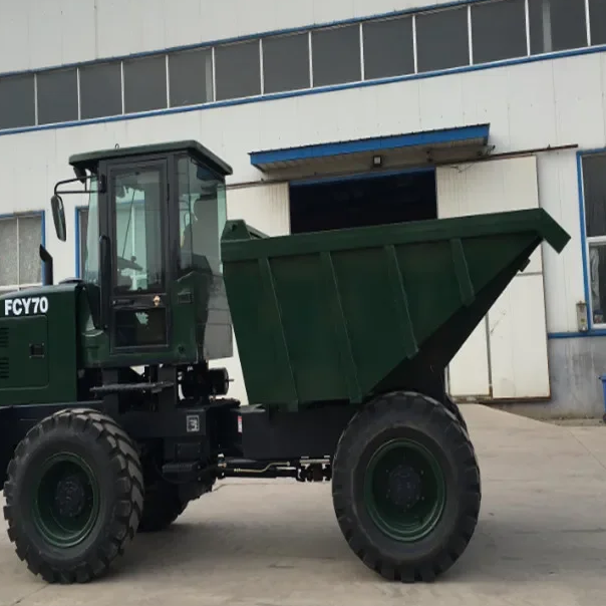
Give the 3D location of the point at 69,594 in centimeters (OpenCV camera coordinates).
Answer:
(-167, 209, 577)

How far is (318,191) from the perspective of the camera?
63.3 feet

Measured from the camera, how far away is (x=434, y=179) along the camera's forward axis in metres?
16.9

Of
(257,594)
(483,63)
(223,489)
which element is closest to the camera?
(257,594)

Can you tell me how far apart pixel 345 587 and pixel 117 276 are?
2.92 meters

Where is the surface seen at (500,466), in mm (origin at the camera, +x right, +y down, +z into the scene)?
(2587, 2139, 10791)

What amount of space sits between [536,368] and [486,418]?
6.10 ft

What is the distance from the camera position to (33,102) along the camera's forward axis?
18763 millimetres

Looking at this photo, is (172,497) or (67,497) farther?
(172,497)

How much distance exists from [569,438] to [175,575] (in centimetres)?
866

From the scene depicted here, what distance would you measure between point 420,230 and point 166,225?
2.02 metres

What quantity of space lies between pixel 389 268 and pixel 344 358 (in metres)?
0.73

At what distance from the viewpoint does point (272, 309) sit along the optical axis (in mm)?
5933

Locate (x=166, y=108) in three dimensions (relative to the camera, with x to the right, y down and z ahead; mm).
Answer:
(-3087, -4376, 17795)

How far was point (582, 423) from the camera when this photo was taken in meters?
15.1

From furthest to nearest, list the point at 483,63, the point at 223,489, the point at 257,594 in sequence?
1. the point at 483,63
2. the point at 223,489
3. the point at 257,594

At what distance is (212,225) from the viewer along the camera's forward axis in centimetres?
697

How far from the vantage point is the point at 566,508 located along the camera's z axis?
814 cm

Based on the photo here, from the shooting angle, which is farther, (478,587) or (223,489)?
(223,489)

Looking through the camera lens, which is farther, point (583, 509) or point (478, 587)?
point (583, 509)

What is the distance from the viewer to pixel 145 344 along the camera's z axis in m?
6.35

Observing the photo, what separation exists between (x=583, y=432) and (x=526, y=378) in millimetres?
2070

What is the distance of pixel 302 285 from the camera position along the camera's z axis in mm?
5908
